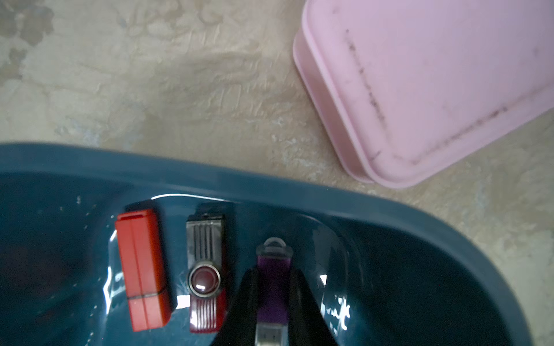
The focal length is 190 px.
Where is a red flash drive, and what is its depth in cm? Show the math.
Pixel: (149, 299)
Edge pixels: (134, 211), (153, 328)
Apparent size = sqrt((153 - 134)^2 + (328 - 211)^2) = 119 px
True size: about 5.5 cm
Depth = focal length * true size / apparent size = 190 * 5.5 / 119 = 8.8 cm
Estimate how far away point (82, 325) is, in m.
0.098
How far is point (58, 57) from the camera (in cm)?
10.2
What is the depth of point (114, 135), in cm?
10.4
